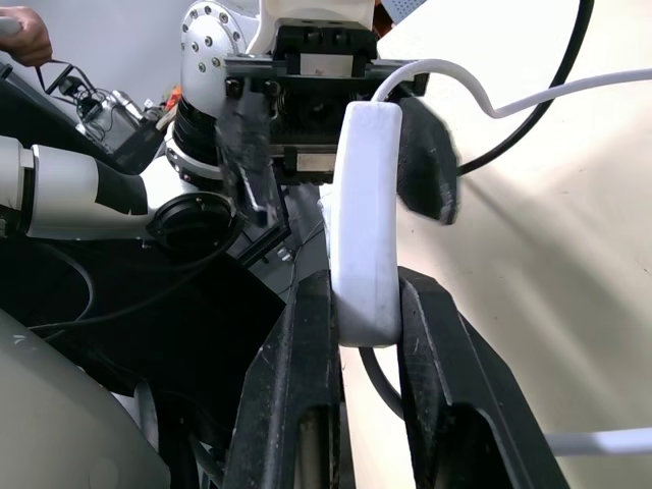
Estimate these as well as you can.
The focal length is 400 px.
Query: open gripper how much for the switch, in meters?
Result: I'd say 0.015 m.
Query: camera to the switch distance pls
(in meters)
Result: Roughly 0.085 m from the viewpoint.
